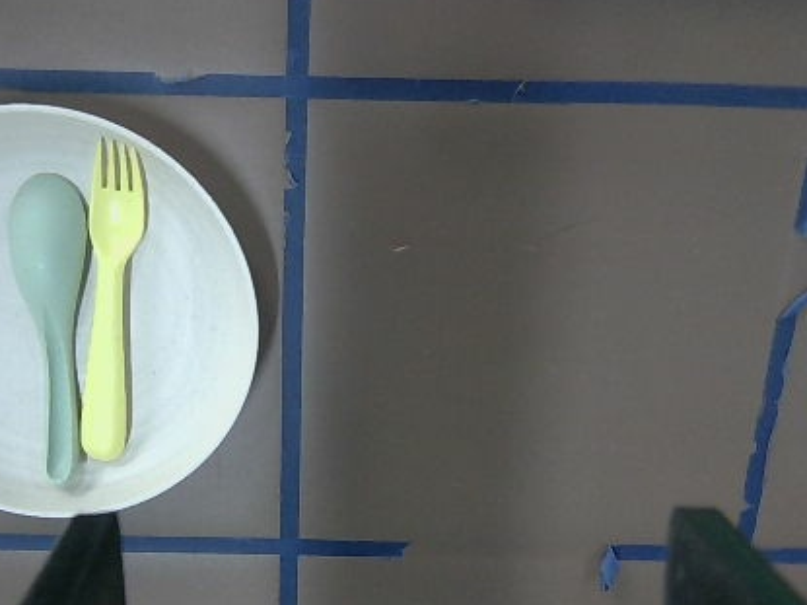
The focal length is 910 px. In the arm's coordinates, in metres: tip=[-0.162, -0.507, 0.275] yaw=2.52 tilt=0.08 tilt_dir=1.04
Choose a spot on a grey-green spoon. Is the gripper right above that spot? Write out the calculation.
Grey-green spoon: at (45, 213)
Going straight down, the gripper lands at: (360, 228)
Gap right in the image ~ -0.145 m
Gap up in the image ~ 0.010 m
Image right, in the arm's axes = (cos(yaw), sin(yaw)) = (cos(2.52), sin(2.52)) = (-0.813, 0.582)
Image up, in the arm's axes = (-sin(yaw), cos(yaw)) = (-0.582, -0.813)
Move = gap right * image right + gap up * image up = -0.145 * (-0.813, 0.582) + 0.010 * (-0.582, -0.813) = (0.112, -0.093) m
New position = tip + move = (-0.162, -0.507) + (0.112, -0.093) = (-0.050, -0.600) m
Length of the move = sqrt(0.112**2 + (-0.093)**2) = 0.146 m
Lined up (within 0.02 m)? 0.146 >= 0.02, so no
